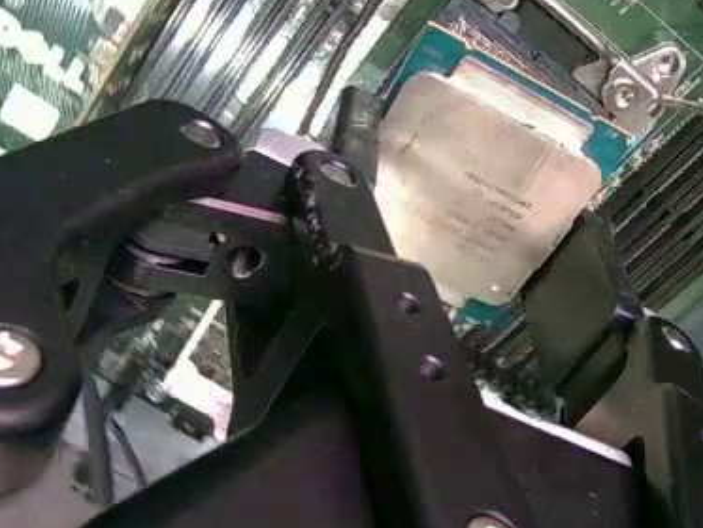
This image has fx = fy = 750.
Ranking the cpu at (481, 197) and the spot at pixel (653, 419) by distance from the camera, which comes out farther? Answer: The cpu at (481, 197) is farther.
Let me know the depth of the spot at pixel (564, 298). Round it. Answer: Approximately 0.14 meters.
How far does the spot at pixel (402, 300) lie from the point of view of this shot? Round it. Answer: Maybe 0.09 meters.
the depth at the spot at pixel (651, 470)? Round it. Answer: Maybe 0.09 meters.
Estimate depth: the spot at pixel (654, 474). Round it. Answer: 0.09 meters from the camera.
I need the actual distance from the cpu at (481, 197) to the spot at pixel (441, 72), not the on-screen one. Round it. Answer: I'd say 0.03 meters.
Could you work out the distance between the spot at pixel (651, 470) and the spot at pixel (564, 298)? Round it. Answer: It comes to 0.06 meters.
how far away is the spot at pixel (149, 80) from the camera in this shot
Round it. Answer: 0.19 meters.
